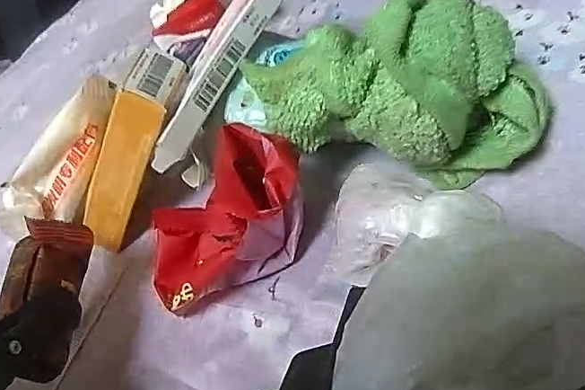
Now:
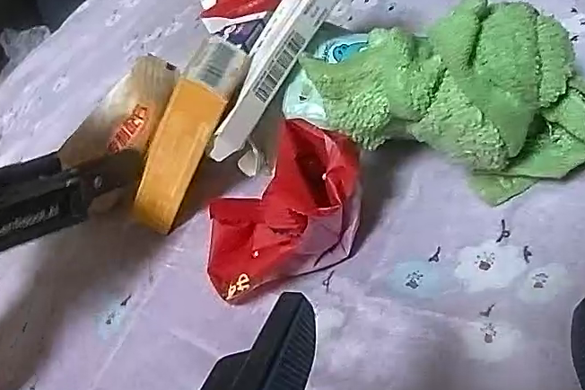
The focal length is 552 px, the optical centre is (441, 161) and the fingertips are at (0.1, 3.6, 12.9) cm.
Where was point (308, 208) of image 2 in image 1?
[248, 212]
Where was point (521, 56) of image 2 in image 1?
[456, 43]
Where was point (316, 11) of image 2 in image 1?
[255, 18]
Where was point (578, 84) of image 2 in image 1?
[519, 72]
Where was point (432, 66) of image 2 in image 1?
[366, 59]
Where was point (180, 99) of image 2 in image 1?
[120, 111]
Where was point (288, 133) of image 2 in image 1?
[227, 138]
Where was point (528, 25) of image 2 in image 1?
[463, 13]
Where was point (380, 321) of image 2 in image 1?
[327, 326]
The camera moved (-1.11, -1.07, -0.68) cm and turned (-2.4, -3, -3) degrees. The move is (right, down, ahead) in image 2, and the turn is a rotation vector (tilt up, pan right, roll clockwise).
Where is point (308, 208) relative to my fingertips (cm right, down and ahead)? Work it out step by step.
In image 1: (248, 212)
Lens distortion: too large to triangulate
Estimated depth ≈ 20.6 cm
Right of the camera = (x - centre x) · depth / focal length = (308 - 441) · 20.6 / 552 = -5.0 cm
Down from the camera = (y - centre y) · depth / focal length = (208 - 161) · 20.6 / 552 = 1.8 cm
Offset = (right, down, depth) - fingertips = (-5.0, 1.8, 20.6) - (0.1, 3.6, 12.9) = (-5.1, -1.8, 7.7) cm
Would closing now pinch that exact spot? no
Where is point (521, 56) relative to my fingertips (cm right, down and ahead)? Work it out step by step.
In image 1: (456, 43)
Lens distortion: small
With the camera's turn undone = (456, 43) rotated by (2.4, 3, 3) degrees = (492, 20)
Shift in y = 20 - 56 = -36 px
Pixels from centre = 20 - 161 = -141 px
Depth = (focal length · move down - pixels from centre · move ahead) / shift = (552 · (-1.07) - (-141) · (-0.68)) / (-36) = (-590.64 - 95.88) / (-36) = -686.52 / (-36) = 19.1 cm
Right of the camera = (x - centre x) · depth / focal length = (521 - 441) · 19.1 / 552 = 2.8 cm
Down from the camera = (y - centre y) · depth / focal length = (56 - 161) · 19.1 / 552 = -3.6 cm
Offset = (right, down, depth) - fingertips = (2.8, -3.6, 19.1) - (0.1, 3.6, 12.9) = (2.7, -7.2, 6.2) cm
Would closing now pinch that exact spot? no
